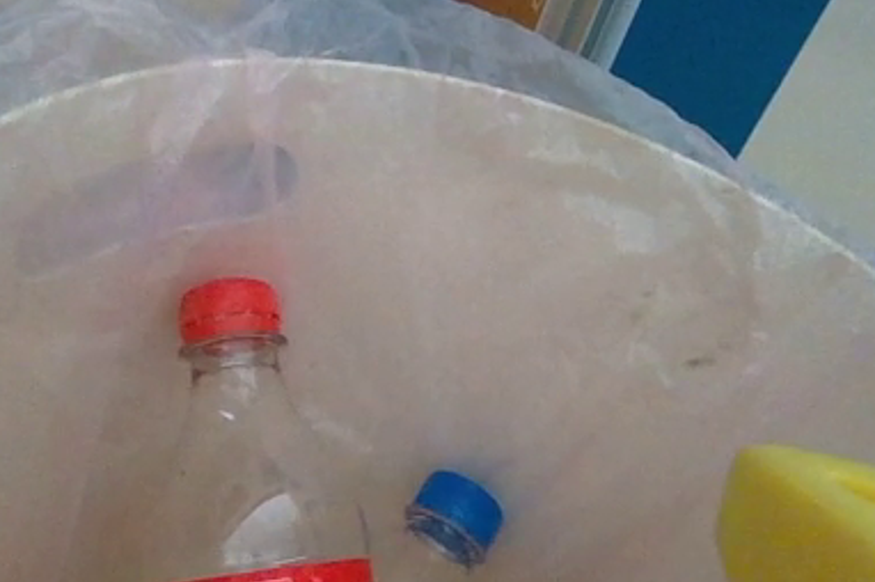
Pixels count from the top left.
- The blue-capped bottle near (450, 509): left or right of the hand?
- Right.
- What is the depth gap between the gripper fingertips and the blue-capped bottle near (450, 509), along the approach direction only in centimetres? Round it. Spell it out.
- Sixteen centimetres.
